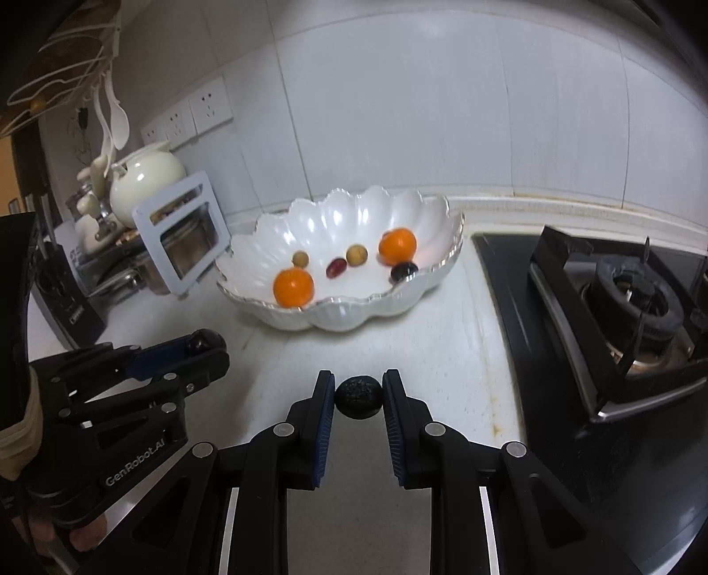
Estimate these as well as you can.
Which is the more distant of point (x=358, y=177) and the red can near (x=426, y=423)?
This photo doesn't show any red can.
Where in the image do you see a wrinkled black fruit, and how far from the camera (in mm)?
(x=359, y=397), 116 mm
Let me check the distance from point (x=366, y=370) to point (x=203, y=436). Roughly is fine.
Approx. 157 mm.
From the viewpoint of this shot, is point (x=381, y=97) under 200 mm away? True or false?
False.
